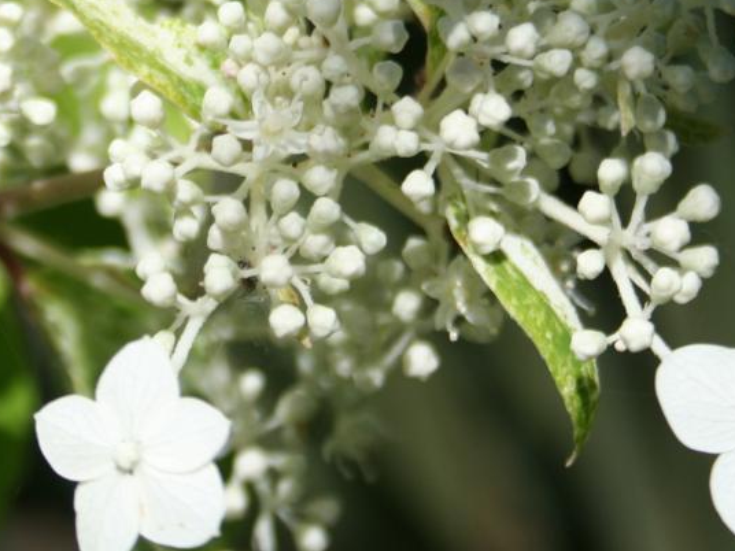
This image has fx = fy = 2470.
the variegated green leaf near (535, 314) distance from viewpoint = 25 cm
